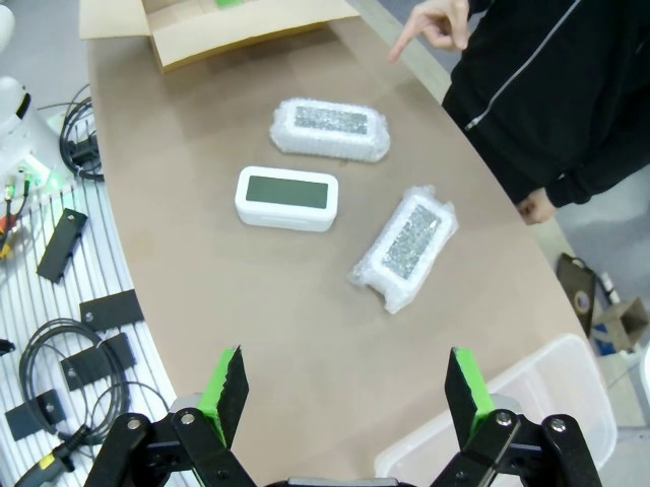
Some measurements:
What does the unwrapped clock near (287, 199) measure across? Roughly is fine. Tell me briefly.
Answer: Probably around 80 millimeters.
how long the unwrapped clock near (287, 199) in real life
Roughly is fine. Tell me briefly.
Answer: Somewhere around 137 millimeters.
Tell me the distance between the camera and the open cardboard box near (223, 26). Roughly is fine. Tell me briefly.
Answer: Its depth is about 505 millimeters.
